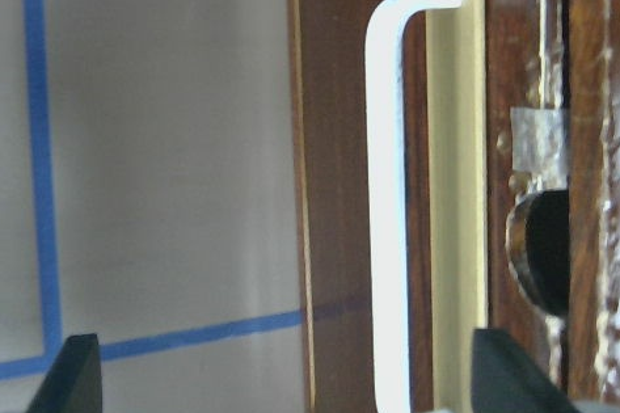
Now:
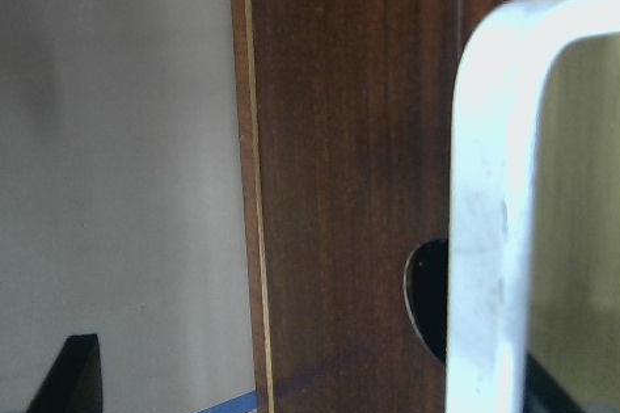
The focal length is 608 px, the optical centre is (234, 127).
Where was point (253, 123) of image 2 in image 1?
[299, 102]
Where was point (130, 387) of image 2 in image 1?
[206, 286]
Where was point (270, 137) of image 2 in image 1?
[309, 109]
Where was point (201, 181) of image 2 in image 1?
[262, 143]
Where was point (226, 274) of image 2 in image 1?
[279, 215]
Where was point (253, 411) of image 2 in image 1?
[297, 326]
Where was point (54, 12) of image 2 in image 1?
[169, 22]
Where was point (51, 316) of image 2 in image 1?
[156, 223]
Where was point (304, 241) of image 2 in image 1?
[328, 180]
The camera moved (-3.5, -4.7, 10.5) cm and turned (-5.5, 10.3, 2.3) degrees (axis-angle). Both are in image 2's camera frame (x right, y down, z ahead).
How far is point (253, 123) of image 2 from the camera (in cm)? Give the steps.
Match in image 1: (299, 102)
Lens distortion: small
Corrected for the turn = (299, 102) rotated by (5.5, -10.3, -2.3) degrees = (187, 43)
Shift in y = 43 - 123 = -80 px
Pixels from centre = 43 - 127 = -84 px
Depth = (focal length * move down - pixels from centre * move ahead) / shift = (608 * (-4.7) - (-84) * 10.5) / (-80) = (-2857.6 - (-882)) / (-80) = -1975.6 / (-80) = 24.7 cm
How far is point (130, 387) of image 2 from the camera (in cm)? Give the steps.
Match in image 1: (206, 286)
Lens distortion: small
Corrected for the turn = (206, 286) rotated by (5.5, -10.3, -2.3) degrees = (101, 231)
Shift in y = 231 - 387 = -156 px
Pixels from centre = 231 - 127 = 104 px
Depth = (focal length * move down - pixels from centre * move ahead) / shift = (608 * (-4.7) - 104 * 10.5) / (-156) = (-2857.6 - 1092) / (-156) = -3949.6 / (-156) = 25.3 cm
